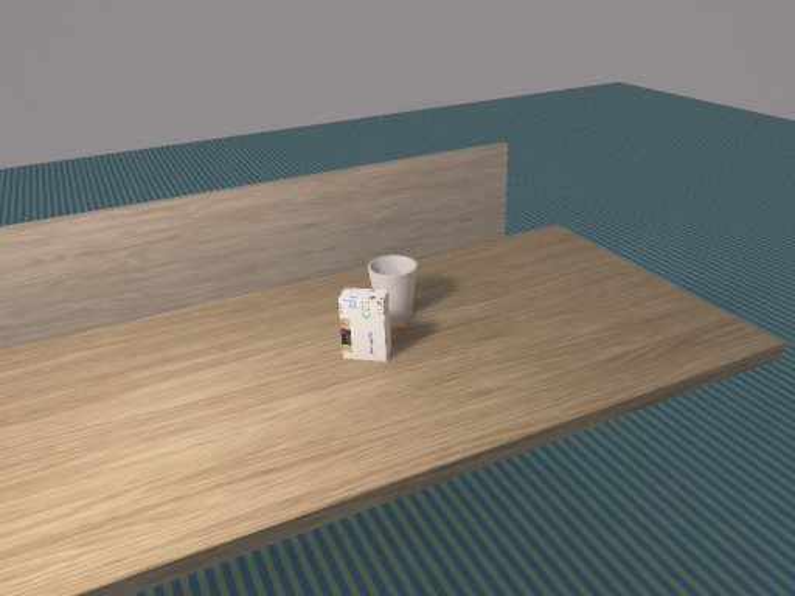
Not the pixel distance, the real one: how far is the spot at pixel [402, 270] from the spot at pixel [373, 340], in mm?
186

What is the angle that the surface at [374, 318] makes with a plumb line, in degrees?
0

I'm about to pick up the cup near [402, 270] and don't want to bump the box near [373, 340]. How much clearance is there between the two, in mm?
74

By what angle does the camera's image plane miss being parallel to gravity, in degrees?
27

